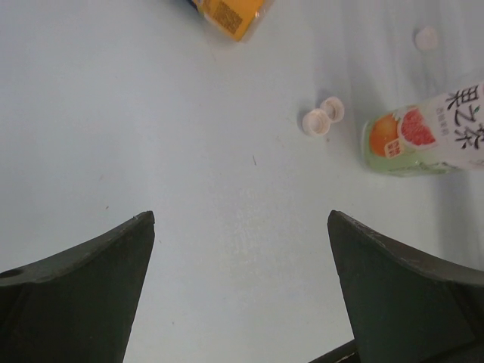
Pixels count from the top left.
Is the bottle located at (434, 136) or is the white cap located at (331, 106) the farther one from the camera?
The white cap.
2 centimetres of clearance, enough for the white cap located at (331, 106)?
No.
